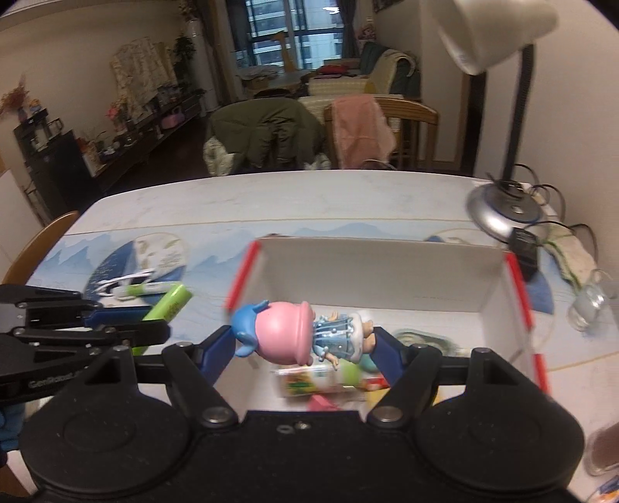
Does the figurine at [294, 335] or the tube at [170, 306] sit farther from the camera?
=> the tube
Can you estimate how far the figurine at [294, 335] is from the pen at [143, 288]? A rough figure will do. Say it as you would aloud.
=> three hundred eighty-two millimetres
Tell me how far into the scene point [493, 368] sits, measured from the camera. A rough figure will do. Say it as you would aloud.
=> seventy-five millimetres
Depth to point [276, 129], please. A rough figure will do. Say it as you would aloud.
=> one thousand one hundred seventy-six millimetres
which one is more distant point [500, 344] or the pen at [143, 288]
=> the pen at [143, 288]
Which object lies further away from the lens, the box at [248, 266] or point [510, 158]?
=> point [510, 158]
Point [334, 89] or point [467, 69], which one's closer?
=> point [467, 69]
